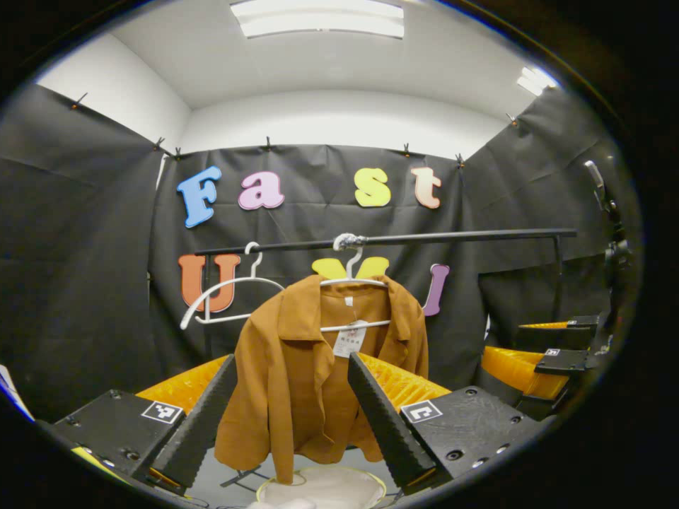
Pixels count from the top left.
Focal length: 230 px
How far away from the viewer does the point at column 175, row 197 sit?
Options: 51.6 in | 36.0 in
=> 36.0 in
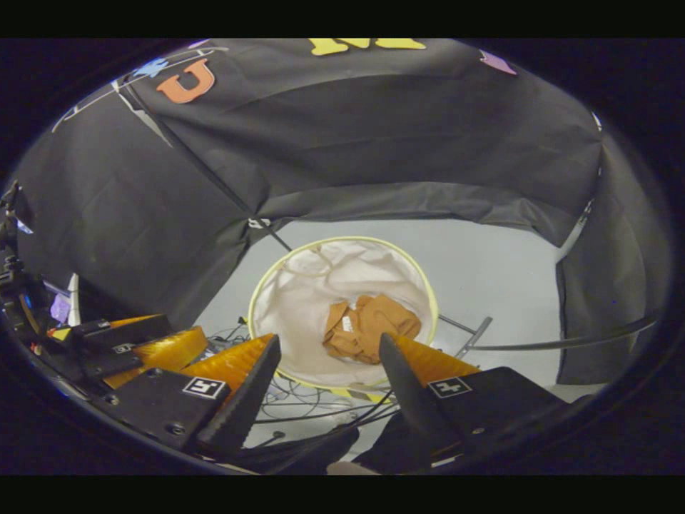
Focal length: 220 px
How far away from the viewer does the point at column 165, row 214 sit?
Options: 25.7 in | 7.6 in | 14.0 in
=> 25.7 in
